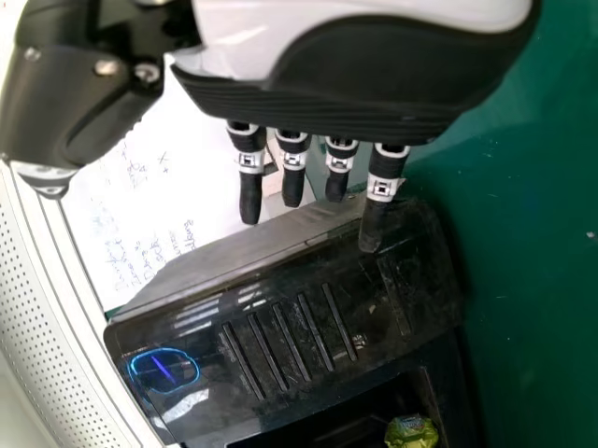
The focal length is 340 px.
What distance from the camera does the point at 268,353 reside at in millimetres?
209

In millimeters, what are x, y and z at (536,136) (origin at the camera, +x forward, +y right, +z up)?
(149, 114, 33)

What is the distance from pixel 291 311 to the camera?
21.3 cm

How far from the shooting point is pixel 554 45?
0.119 m

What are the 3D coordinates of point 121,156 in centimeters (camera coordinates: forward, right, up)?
(71.7, -44.5, 10.7)

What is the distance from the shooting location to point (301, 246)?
22.6 centimetres

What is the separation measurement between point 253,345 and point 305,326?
36mm

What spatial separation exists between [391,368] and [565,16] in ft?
0.816

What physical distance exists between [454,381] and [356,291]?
0.462 ft

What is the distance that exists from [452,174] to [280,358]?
0.566 ft

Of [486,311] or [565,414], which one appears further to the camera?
[486,311]

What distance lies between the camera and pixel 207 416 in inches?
7.86

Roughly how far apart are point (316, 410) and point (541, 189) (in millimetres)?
204

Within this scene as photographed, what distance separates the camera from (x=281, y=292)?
21.3 cm

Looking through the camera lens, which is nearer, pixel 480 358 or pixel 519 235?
pixel 519 235

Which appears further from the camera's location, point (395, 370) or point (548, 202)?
point (395, 370)

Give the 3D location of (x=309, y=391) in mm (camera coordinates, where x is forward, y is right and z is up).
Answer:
(214, -2, -131)

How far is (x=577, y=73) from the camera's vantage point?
113mm

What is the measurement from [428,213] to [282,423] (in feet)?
0.605

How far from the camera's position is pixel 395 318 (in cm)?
22.9

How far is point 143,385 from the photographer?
0.192 m
